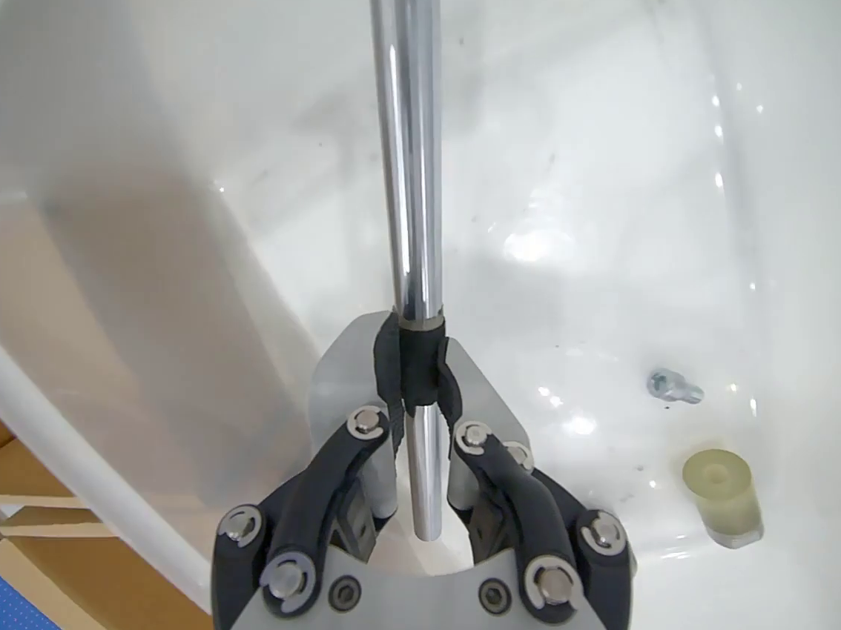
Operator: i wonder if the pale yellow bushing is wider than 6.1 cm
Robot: No.
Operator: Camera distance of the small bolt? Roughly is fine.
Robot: Its depth is about 14 cm.
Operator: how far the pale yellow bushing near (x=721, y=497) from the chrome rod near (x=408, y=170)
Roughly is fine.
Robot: Straight line: 19 cm.
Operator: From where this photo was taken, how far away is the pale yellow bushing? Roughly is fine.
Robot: The depth is 15 cm.
